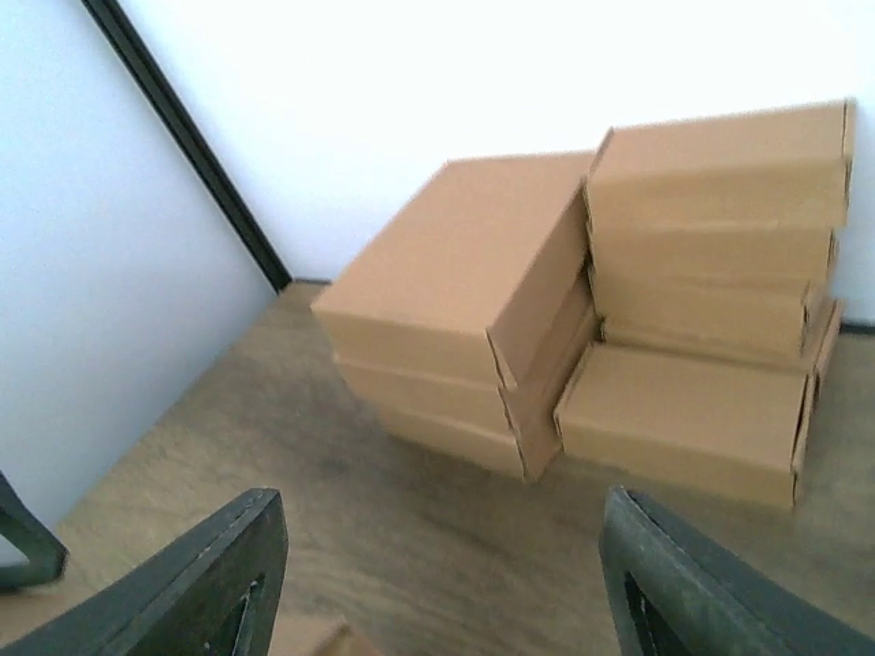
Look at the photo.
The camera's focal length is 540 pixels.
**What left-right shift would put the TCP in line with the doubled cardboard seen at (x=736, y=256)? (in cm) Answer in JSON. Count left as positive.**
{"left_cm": -23.4}

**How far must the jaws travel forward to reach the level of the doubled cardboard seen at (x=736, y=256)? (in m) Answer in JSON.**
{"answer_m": 0.337}

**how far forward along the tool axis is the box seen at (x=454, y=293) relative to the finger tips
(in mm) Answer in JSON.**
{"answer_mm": 322}

